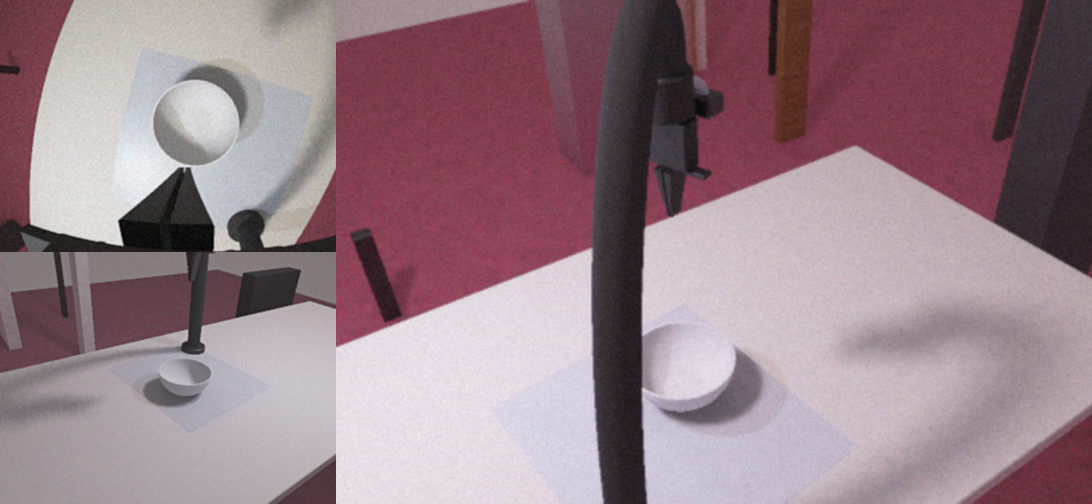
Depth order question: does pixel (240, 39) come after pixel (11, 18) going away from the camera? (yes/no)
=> No
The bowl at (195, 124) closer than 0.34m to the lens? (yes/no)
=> No
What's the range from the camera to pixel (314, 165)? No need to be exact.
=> 0.40m
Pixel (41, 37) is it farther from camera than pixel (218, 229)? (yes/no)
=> Yes
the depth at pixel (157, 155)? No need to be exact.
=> 0.46m
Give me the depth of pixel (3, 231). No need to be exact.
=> 1.56m
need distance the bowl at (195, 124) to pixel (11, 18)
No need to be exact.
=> 2.17m
